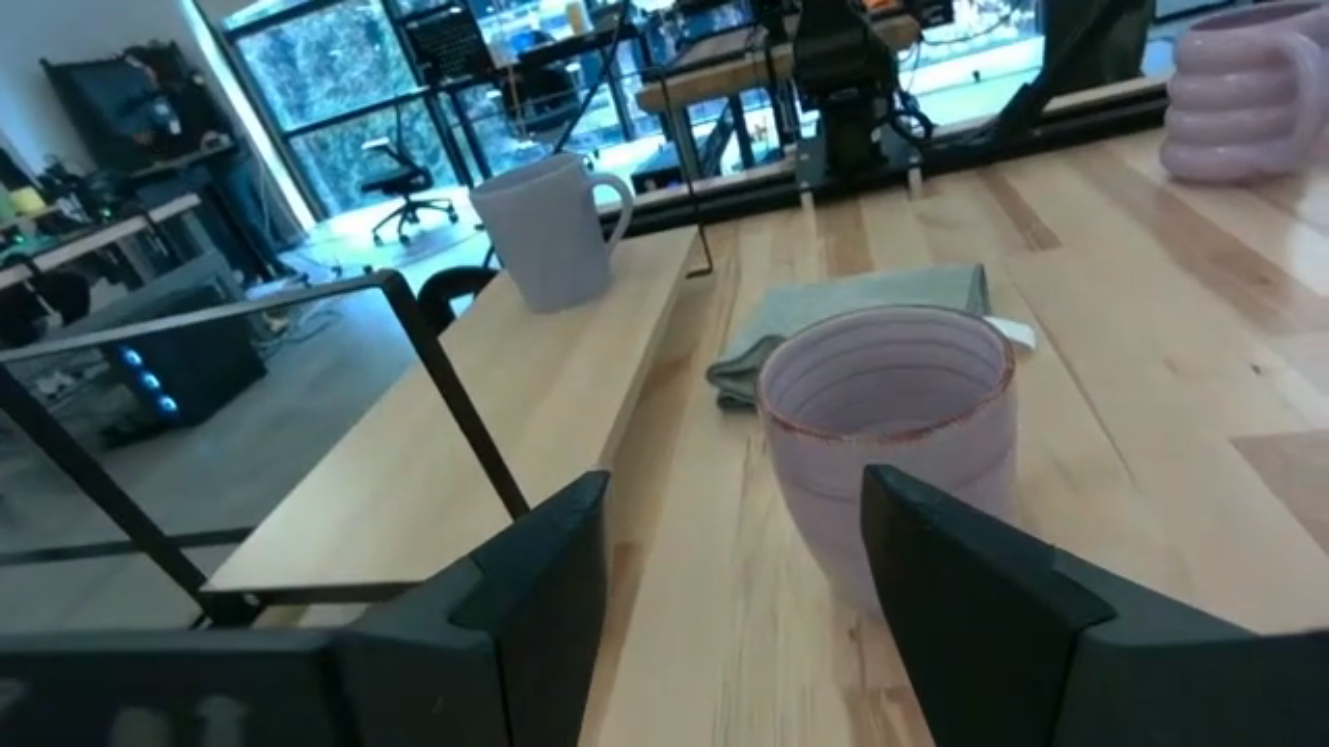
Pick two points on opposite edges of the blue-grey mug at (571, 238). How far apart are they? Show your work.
Physical size ≈ 11.8 cm
Edges: (536, 161), (598, 295)
Size in pixels = √((598 - 536)² + (295 - 161)²) = 148 px
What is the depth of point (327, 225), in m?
4.87
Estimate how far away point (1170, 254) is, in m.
0.43
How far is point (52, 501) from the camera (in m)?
2.68
